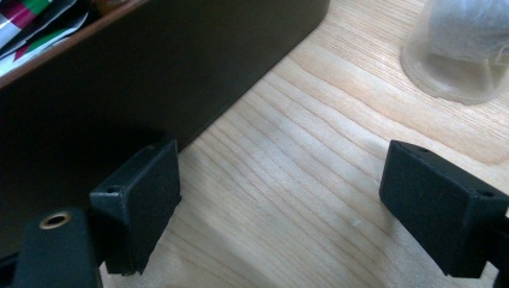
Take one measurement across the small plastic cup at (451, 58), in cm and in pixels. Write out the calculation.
Real size ≈ 5.0 cm
Edge pixels: (412, 32), (500, 92)
Size in the image = √((500 - 412)² + (92 - 32)²) = 107 px
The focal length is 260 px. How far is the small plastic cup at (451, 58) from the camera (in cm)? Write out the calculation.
Depth = focal length × real size / size in the image = 260 × 5.0 / 107 = 12.1 cm
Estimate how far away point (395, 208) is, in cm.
8.4
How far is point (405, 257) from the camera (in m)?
0.09
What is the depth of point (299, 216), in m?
0.10
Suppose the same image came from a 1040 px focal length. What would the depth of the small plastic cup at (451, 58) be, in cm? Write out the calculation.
Depth = focal length × real size / size in the image = 1040 × 5.0 / 107 = 48.6 cm
